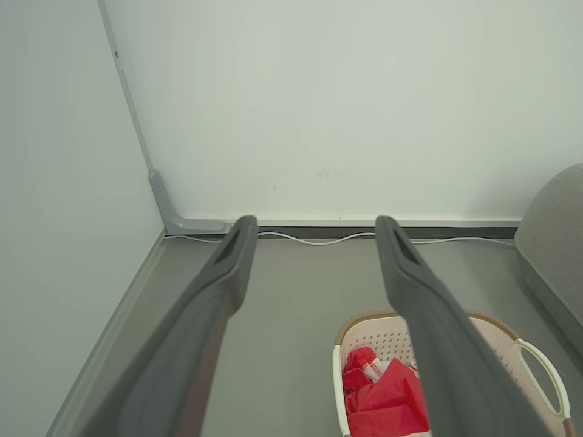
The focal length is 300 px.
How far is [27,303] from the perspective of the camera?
1.161ft

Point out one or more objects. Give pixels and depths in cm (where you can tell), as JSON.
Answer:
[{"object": "clothing", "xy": [384, 400], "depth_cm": 37.5}, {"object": "basket", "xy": [536, 364]}]

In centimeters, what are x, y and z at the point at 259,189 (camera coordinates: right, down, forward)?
(-7.5, -6.9, 69.8)

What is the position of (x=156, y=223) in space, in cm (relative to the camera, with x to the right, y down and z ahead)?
(-29.9, 1.1, 67.2)

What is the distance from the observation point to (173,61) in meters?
0.538

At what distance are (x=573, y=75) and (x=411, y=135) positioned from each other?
0.331 m

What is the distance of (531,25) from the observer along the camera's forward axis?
48.4 centimetres

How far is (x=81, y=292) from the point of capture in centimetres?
44.5

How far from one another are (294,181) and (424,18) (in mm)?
400

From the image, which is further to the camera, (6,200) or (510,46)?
(510,46)

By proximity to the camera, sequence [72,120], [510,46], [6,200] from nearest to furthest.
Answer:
[6,200]
[72,120]
[510,46]

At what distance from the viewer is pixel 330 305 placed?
23.79 inches

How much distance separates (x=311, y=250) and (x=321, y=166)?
0.209 m

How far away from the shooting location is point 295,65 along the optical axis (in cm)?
54.2

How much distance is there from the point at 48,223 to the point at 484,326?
61.9 cm

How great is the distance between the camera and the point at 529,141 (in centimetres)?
61.4

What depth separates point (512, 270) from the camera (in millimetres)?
664

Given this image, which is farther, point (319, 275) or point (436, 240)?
point (436, 240)
